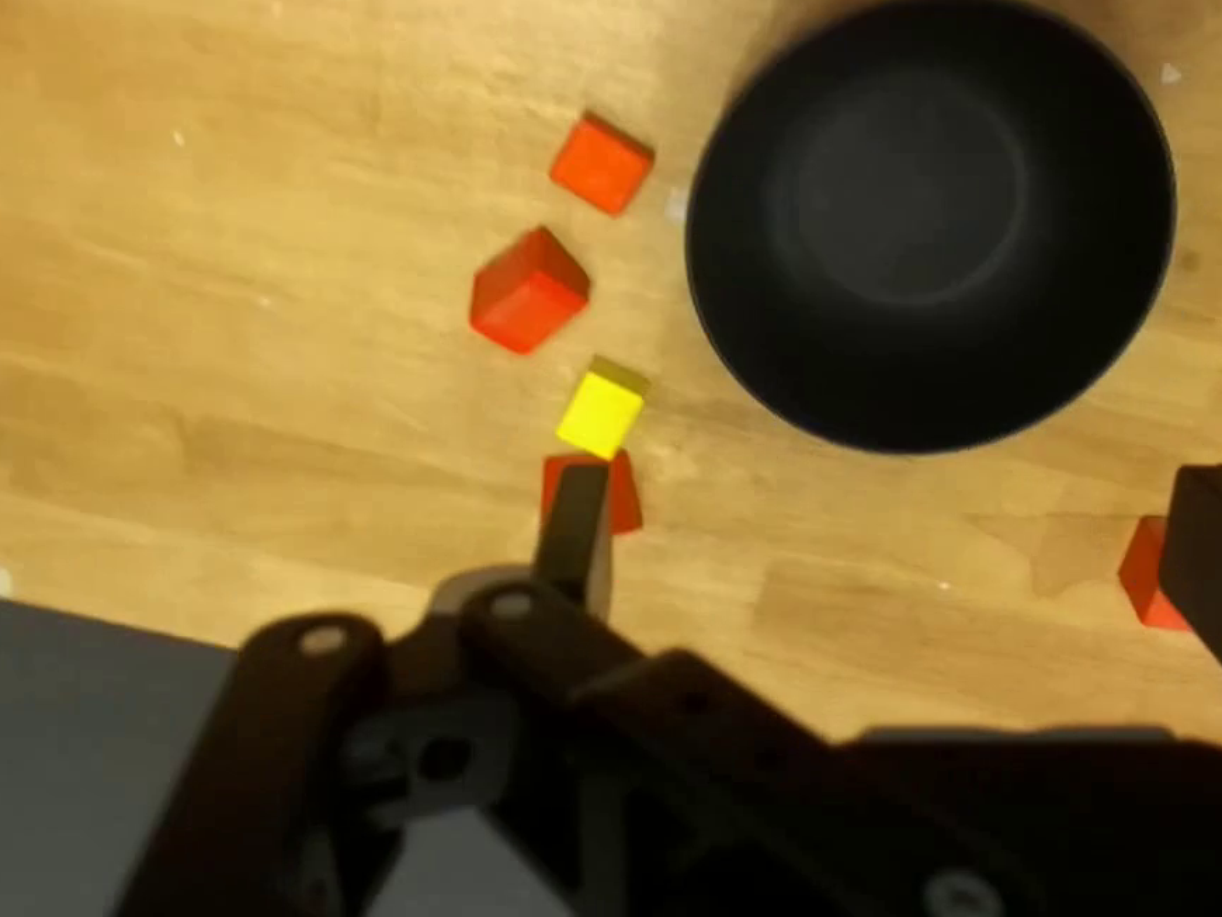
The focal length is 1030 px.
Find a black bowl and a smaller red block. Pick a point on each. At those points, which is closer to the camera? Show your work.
Black bowl: at (937, 188), depth ≈ 41.5 cm
Smaller red block: at (631, 518), depth ≈ 48.5 cm
Compare the depths: 41.5 < 48.5
Closer to the camera: black bowl
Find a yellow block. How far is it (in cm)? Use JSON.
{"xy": [613, 388], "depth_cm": 44.9}
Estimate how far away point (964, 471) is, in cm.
48.0
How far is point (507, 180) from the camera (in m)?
0.430
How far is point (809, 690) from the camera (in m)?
0.546
